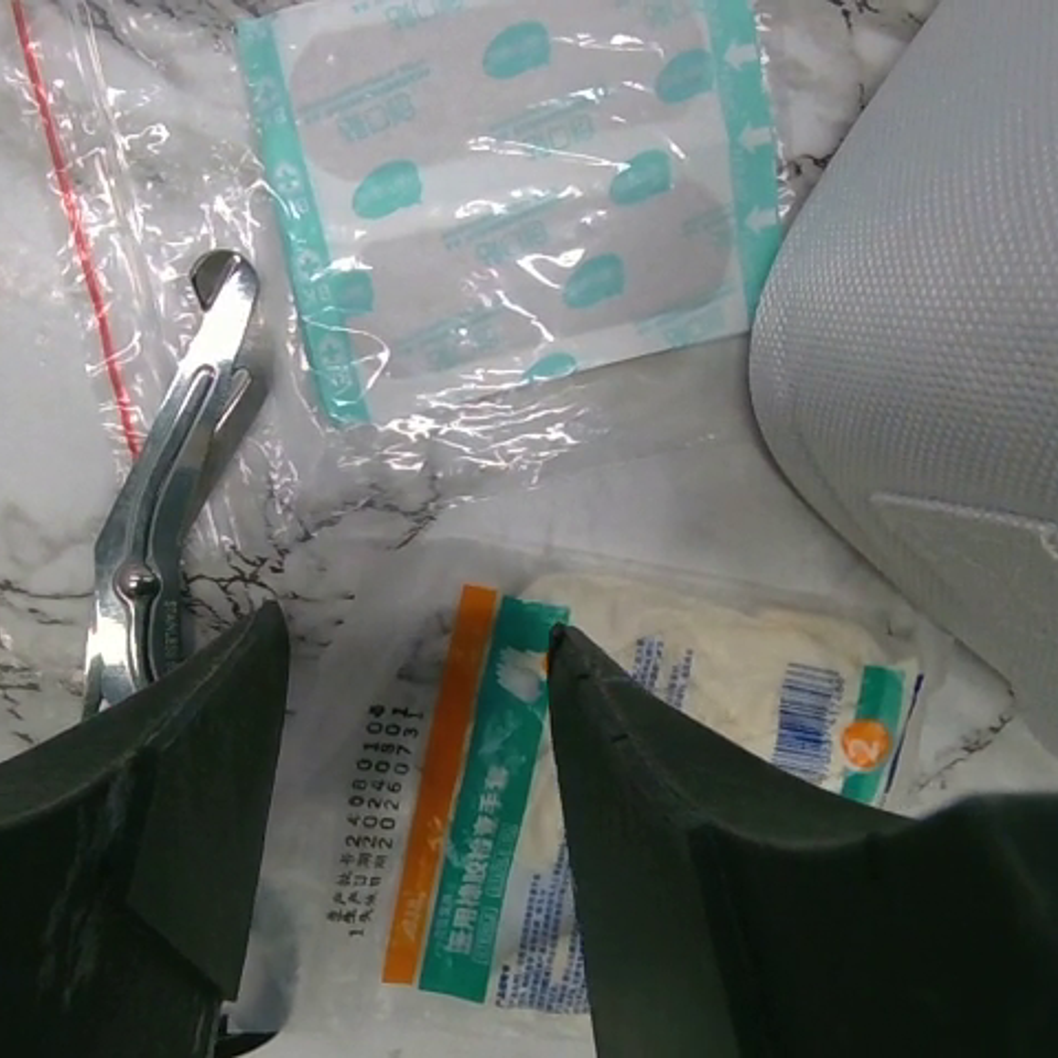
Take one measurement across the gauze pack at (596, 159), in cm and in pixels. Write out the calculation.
Real span: about 8.9 cm
Endpoints: (283, 226), (770, 123)
Span in the image = sqrt((770 - 283)^2 + (226 - 123)^2) = 498 px
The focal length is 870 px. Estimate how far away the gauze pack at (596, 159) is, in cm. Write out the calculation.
Depth = focal length * real span / span in the image = 870 * 8.9 / 498 = 15.5 cm
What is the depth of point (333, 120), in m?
0.141
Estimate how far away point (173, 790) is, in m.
0.085
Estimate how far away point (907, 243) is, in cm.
12.5
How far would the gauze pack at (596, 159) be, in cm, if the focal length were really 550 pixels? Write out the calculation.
Depth = focal length * real span / span in the image = 550 * 8.9 / 498 = 9.8 cm
